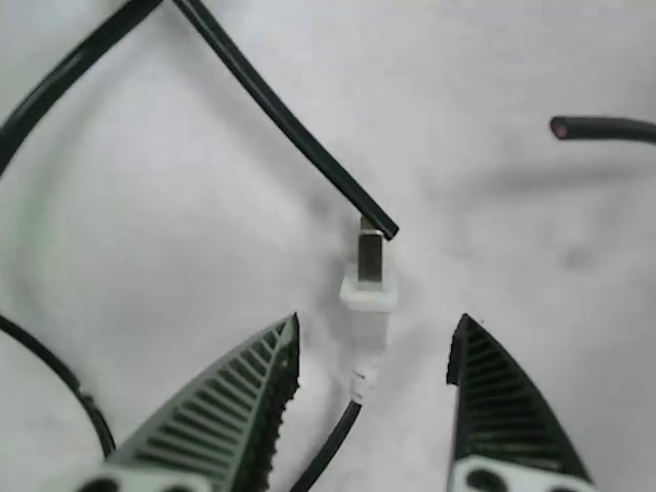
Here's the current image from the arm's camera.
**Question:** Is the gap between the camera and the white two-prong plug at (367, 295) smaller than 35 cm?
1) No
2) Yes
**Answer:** 2

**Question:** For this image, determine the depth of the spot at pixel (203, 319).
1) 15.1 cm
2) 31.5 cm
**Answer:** 1

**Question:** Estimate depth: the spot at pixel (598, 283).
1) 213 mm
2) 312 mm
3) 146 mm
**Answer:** 3

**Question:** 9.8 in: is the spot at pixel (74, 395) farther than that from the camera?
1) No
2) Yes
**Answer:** 1

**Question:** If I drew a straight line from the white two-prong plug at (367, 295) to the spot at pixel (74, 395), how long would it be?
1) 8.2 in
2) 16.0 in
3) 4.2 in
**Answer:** 3

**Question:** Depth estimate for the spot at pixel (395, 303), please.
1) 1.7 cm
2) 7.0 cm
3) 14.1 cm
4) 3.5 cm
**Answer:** 3

